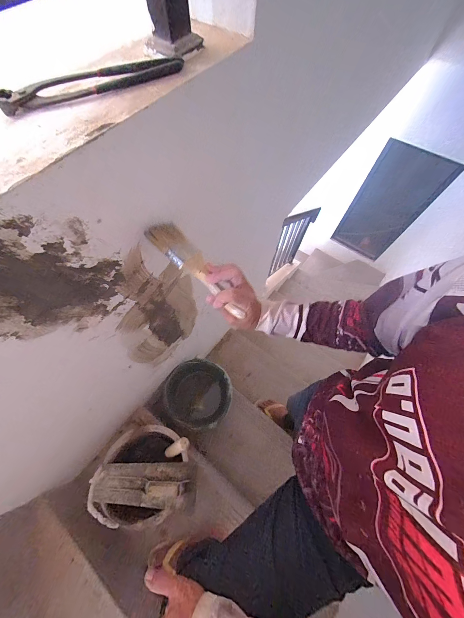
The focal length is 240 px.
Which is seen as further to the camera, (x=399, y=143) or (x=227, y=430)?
(x=399, y=143)

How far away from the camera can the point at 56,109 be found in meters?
0.258

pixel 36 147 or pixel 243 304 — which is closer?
pixel 36 147

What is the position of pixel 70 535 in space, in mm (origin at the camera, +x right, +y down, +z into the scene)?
(-436, 604, 663)

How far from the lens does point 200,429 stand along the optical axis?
1.051 m

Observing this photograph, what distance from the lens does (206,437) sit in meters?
1.052

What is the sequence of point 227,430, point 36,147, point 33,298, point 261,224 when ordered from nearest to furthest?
1. point 36,147
2. point 33,298
3. point 227,430
4. point 261,224

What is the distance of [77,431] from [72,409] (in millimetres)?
77

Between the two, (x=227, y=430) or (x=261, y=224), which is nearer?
(x=227, y=430)

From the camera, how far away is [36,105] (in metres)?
0.255

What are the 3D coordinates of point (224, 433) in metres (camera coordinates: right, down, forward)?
(-0.036, 0.535, 1.082)

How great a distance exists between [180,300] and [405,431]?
557mm

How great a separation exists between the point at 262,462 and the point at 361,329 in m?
0.890

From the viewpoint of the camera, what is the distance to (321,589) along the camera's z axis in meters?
0.430

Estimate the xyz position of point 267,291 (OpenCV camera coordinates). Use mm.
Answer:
(290, -158, 2028)

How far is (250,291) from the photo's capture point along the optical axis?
0.401 meters

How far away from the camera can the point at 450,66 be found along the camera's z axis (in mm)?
1317

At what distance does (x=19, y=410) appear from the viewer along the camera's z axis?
665 millimetres

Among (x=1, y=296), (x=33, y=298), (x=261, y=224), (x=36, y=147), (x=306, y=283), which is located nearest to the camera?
(x=36, y=147)

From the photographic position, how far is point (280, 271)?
6.701ft

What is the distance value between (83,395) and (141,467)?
35.0 cm

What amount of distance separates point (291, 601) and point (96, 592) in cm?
54.2

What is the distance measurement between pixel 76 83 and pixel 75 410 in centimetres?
91.9
